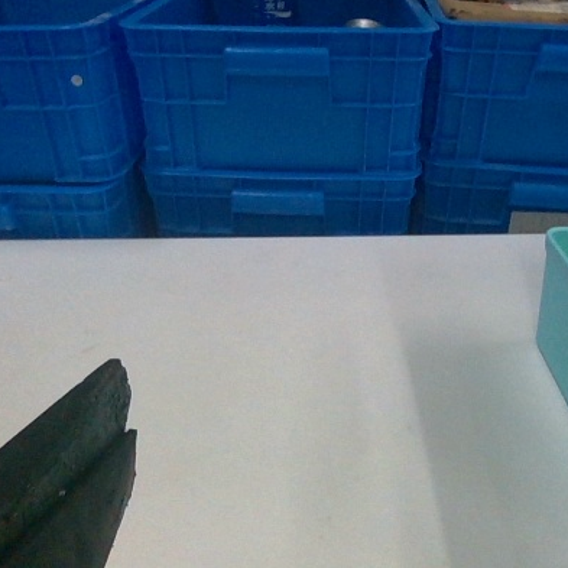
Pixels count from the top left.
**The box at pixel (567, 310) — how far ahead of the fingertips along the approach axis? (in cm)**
25.0 cm

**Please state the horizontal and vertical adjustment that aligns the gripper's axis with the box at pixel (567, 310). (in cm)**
Right: 16.6 cm, down: 18.3 cm

